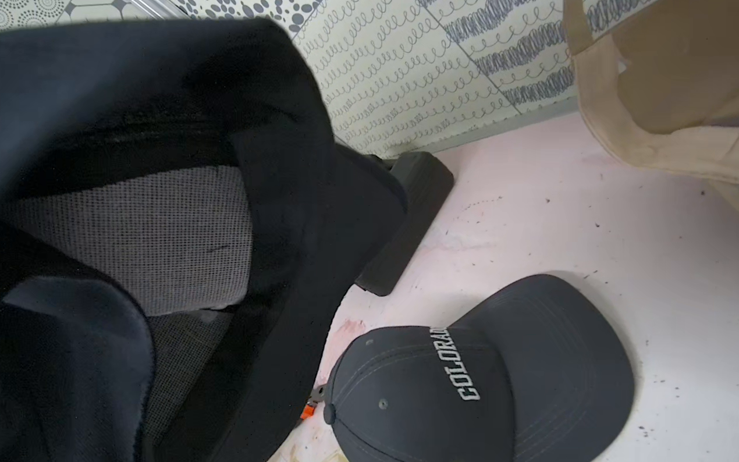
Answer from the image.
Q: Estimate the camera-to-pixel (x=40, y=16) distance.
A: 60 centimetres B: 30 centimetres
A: A: 60 centimetres
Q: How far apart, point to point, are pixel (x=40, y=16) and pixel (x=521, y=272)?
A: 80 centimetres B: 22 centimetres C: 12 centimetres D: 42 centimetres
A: A: 80 centimetres
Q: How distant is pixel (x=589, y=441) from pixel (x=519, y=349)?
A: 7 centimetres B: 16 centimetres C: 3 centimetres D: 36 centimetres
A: A: 7 centimetres
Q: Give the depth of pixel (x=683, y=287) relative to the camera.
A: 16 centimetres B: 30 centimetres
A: B: 30 centimetres
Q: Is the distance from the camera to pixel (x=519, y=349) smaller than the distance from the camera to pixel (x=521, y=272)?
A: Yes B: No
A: A: Yes
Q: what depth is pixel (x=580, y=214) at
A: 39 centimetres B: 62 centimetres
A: A: 39 centimetres
